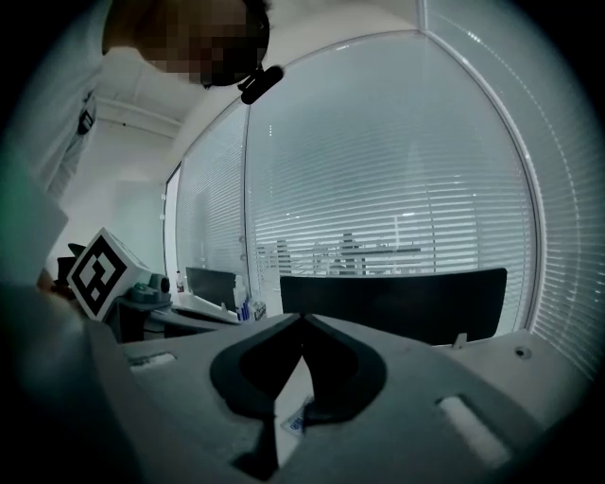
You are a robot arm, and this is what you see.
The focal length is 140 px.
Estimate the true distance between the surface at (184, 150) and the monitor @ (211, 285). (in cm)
146.1 centimeters.
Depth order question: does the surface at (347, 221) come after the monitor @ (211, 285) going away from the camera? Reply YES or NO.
NO.
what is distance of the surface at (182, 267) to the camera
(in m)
1.096 meters.
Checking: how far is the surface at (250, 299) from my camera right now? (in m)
0.630 meters.
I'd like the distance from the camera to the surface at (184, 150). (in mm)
1107 millimeters.
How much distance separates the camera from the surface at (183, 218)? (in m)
1.048 meters.
